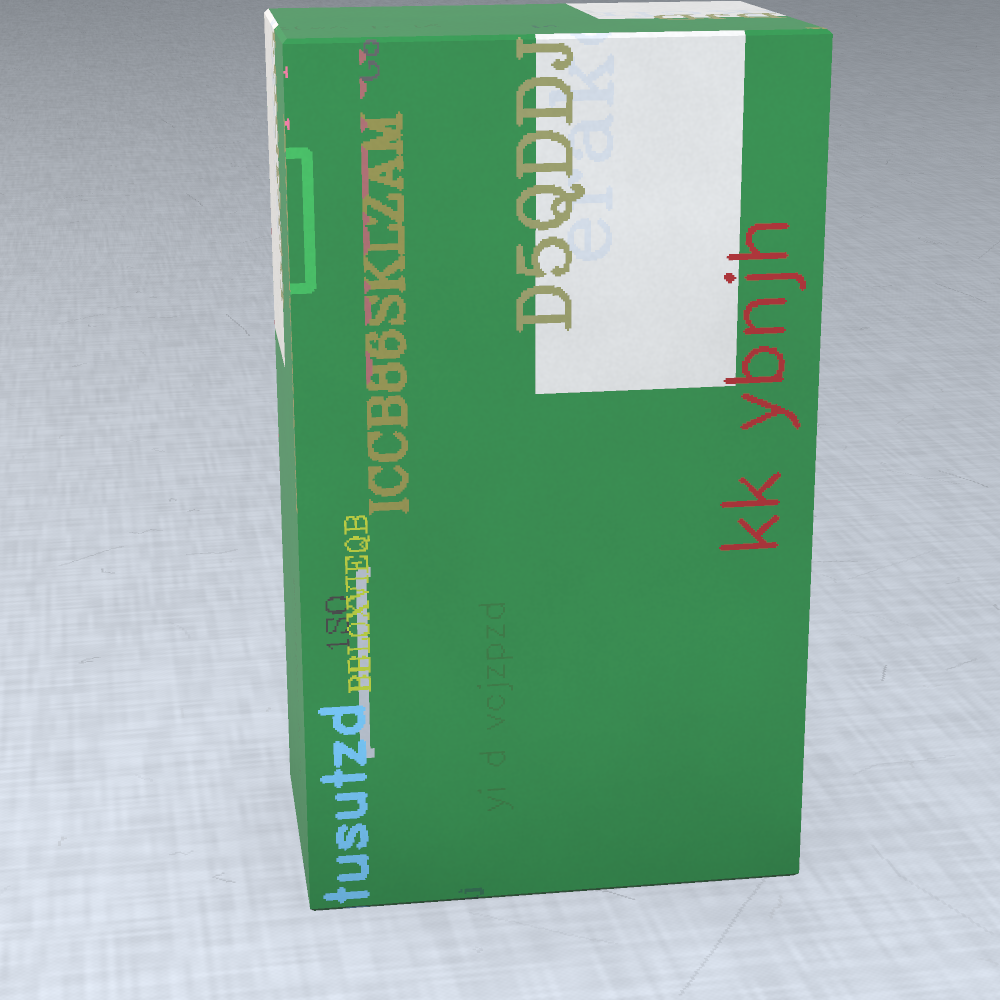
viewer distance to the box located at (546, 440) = 385 mm
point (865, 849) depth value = 429 mm
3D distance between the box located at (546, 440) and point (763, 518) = 42 mm
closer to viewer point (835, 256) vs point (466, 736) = point (466, 736)
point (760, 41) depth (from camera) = 370 mm
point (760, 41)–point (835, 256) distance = 639 mm
